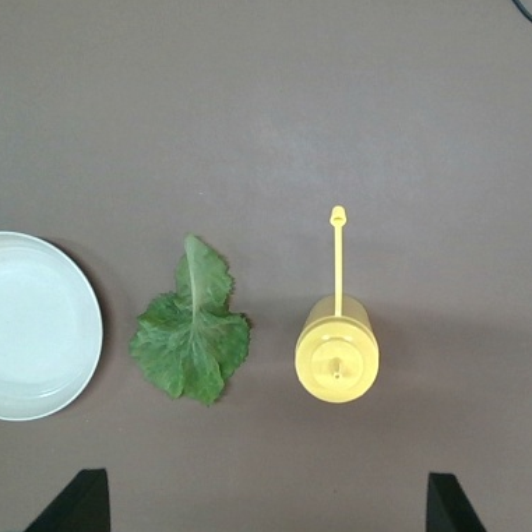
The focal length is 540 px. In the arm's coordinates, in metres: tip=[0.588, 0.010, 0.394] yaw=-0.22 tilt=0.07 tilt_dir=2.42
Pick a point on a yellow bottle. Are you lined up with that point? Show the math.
Yellow bottle: pixel (338, 353)
Where the gripper would land: (312, 346)
Offset right in the image ≈ 0.019 m
Offset up in the image ≈ -0.005 m
Image right, in the arm's axes = (cos(yaw), sin(yaw)) = (cos(-0.22), sin(-0.22)) = (0.976, -0.218)
Image up, in the arm's axes = (-sin(yaw), cos(yaw)) = (0.218, 0.976)
Move = offset right * image right + offset up * image up = 0.019 * (0.976, -0.218) + (-0.005) * (0.218, 0.976) = (0.017, -0.009) m
Goal = tip + move = (0.588, 0.010) + (0.017, -0.009) = (0.605, 0.001) m
Distance to move = sqrt(0.017^2 + (-0.009)^2) = 0.019 m
Lined up (within 0.02 m)? 0.019 < 0.02, so yes
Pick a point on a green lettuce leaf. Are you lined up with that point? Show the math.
Green lettuce leaf: pixel (189, 344)
Where the gripper would land: (312, 346)
Offset right in the image ≈ -0.134 m
Offset up in the image ≈ -0.025 m
Image right, in the arm's axes = (cos(yaw), sin(yaw)) = (cos(-0.22), sin(-0.22)) = (0.976, -0.218)
Image up, in the arm's axes = (-sin(yaw), cos(yaw)) = (0.218, 0.976)
Move = offset right * image right + offset up * image up = -0.134 * (0.976, -0.218) + (-0.025) * (0.218, 0.976) = (-0.136, 0.005) m
Goal = tip + move = (0.588, 0.010) + (-0.136, 0.005) = (0.452, 0.015) m
Distance to move = sqrt((-0.136)^2 + 0.005^2) = 0.136 m
Lined up (within 0.02 m)? 0.136 >= 0.02, so no
